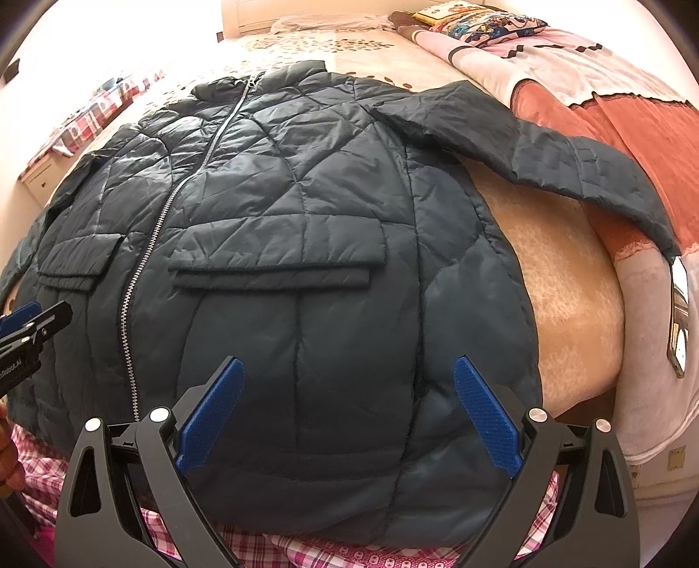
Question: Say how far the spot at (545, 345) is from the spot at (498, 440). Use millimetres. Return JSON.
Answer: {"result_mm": 146}

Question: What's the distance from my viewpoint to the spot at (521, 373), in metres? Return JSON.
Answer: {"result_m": 0.126}

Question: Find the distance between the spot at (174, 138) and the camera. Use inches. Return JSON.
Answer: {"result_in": 10.2}

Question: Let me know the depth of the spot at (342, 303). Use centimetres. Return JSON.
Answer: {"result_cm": 14.6}

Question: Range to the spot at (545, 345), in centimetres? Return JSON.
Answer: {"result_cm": 16.5}

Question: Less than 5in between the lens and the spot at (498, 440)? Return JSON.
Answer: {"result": true}

